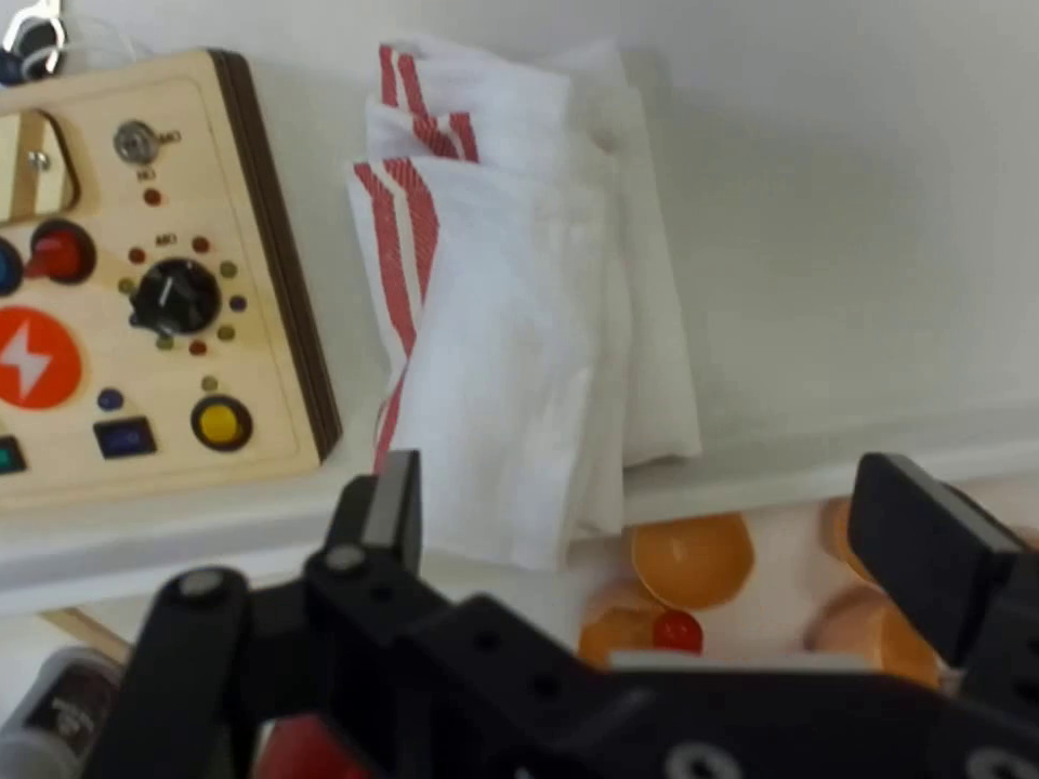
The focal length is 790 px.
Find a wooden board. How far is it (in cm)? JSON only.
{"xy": [186, 90], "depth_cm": 25.1}
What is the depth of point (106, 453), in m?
0.295
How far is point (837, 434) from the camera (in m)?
0.297
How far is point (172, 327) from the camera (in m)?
0.264
